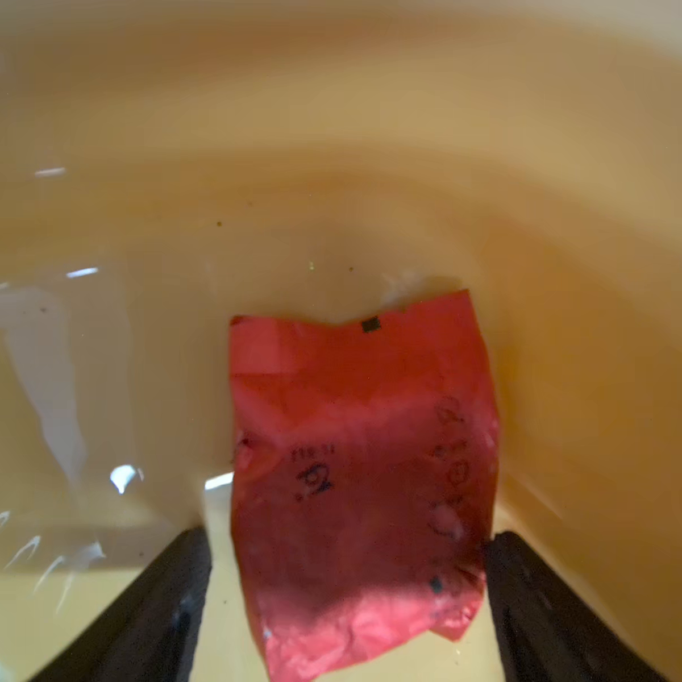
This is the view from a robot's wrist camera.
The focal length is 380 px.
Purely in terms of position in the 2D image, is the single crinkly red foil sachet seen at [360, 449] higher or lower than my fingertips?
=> Higher.
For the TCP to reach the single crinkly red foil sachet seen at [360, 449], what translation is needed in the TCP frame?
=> 0.1 centimeters to the right, 3.4 centimeters up, 0.3 centimeters back.
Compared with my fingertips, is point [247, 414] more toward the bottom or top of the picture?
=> Top.
